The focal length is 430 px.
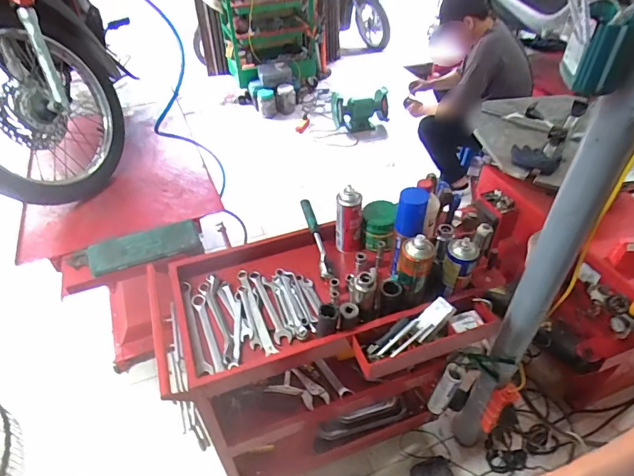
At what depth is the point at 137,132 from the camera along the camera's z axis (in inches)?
62.07

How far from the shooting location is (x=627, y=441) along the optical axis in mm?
360

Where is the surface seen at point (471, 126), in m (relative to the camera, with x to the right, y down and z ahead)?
(0.685, -0.493, 1.911)

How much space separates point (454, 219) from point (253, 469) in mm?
899

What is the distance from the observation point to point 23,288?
1.687 metres

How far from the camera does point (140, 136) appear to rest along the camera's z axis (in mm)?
1560

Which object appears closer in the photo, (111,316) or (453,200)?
(453,200)

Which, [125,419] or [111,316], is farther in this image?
[111,316]

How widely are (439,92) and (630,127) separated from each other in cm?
155.5

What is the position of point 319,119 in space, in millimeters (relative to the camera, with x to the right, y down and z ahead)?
(15, -722, 2629)

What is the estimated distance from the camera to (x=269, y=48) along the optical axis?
2.567 meters

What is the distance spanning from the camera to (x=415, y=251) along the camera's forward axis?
84.0 cm

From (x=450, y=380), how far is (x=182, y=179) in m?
0.977

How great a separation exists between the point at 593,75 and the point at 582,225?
0.279m

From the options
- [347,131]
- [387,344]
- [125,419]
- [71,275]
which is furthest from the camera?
[347,131]

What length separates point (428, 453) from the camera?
4.423ft

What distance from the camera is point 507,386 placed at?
1.098 m

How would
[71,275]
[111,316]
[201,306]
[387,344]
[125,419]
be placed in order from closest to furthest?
[387,344] < [201,306] < [71,275] < [125,419] < [111,316]

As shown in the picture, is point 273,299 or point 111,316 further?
point 111,316

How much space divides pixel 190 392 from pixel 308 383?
1.385 ft

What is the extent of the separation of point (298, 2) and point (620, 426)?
2386mm

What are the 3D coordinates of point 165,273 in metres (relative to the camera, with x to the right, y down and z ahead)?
(-0.364, 0.085, 1.038)

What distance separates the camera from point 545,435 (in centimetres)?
132.5
